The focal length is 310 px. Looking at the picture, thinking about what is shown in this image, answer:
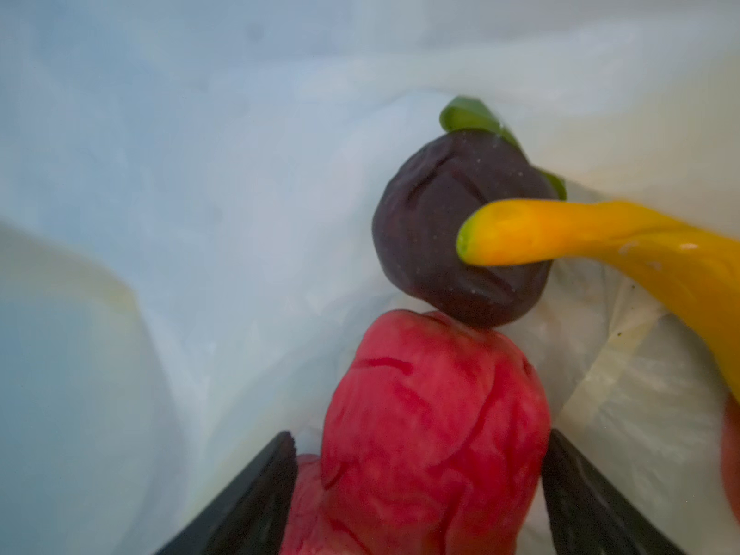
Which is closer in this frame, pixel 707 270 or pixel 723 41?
pixel 707 270

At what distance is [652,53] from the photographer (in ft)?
0.33

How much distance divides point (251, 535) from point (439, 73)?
17.7 cm

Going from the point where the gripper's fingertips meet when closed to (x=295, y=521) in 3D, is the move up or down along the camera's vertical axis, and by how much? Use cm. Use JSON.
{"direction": "down", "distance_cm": 2.3}

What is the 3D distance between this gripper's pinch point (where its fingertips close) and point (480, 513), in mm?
29

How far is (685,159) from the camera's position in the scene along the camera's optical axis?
0.301ft

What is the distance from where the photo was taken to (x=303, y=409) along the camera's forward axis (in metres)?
0.17

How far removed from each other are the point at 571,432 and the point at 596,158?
0.307ft

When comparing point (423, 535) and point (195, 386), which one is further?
point (195, 386)

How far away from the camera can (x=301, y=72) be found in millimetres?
206

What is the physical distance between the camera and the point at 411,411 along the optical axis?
75 millimetres

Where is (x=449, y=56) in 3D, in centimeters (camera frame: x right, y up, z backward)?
(4.0, 10.2, -14.8)

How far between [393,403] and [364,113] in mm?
148

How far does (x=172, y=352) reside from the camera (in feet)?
0.78

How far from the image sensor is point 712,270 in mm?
64

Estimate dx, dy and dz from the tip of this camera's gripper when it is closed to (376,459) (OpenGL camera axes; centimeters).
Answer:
(-1.1, 0.8, 2.0)

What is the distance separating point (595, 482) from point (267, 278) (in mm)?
176

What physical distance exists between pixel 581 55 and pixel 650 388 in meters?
0.12

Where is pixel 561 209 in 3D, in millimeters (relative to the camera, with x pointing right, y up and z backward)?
(49, 16, -72)

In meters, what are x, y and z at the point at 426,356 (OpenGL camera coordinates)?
(0.016, -0.019, -0.081)

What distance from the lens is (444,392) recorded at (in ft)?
0.24

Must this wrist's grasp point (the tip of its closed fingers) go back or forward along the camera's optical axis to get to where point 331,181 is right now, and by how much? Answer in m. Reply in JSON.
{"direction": "forward", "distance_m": 0.083}

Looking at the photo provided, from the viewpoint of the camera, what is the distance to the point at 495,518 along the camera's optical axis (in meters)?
0.07

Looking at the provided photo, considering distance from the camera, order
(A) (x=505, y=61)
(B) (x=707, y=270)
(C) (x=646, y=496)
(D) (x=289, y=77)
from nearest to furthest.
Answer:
(B) (x=707, y=270)
(C) (x=646, y=496)
(A) (x=505, y=61)
(D) (x=289, y=77)

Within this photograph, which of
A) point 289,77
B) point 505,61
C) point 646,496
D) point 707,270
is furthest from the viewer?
point 289,77

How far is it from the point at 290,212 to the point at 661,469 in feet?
0.64

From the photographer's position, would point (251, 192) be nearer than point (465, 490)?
No
